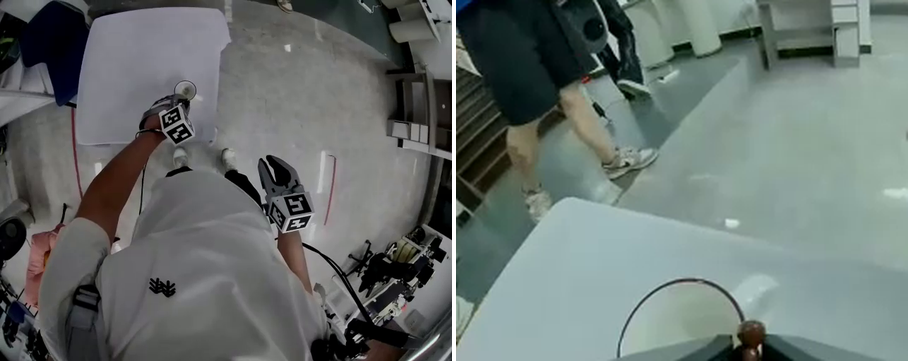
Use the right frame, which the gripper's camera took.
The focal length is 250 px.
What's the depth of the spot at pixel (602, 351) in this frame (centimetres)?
That's 25.0 cm.
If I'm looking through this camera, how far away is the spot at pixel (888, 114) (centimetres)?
Depth: 118.1 cm.
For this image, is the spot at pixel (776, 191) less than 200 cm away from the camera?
yes
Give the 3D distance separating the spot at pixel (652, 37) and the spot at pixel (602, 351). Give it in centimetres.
Around 317.9 cm, point to point.
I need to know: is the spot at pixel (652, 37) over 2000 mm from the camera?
yes
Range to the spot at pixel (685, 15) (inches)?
Its depth is about 94.8 in.
